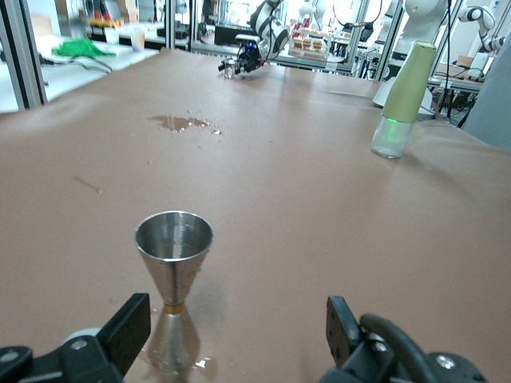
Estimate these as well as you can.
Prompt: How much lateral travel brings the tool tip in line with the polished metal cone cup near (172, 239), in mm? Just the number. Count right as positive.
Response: -48

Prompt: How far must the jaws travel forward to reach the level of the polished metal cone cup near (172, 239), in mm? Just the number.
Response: 51

